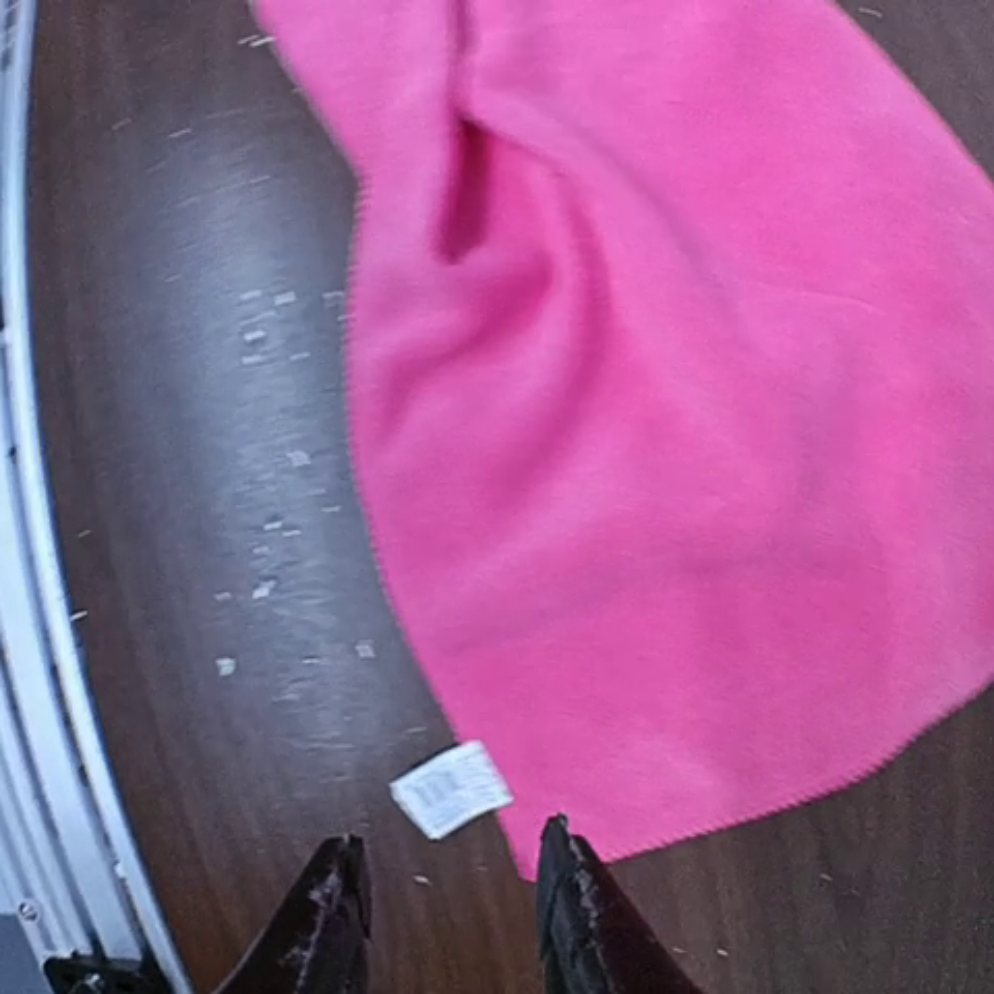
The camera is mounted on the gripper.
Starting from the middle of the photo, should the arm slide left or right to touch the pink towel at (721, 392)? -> right
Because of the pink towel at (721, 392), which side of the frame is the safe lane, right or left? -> left
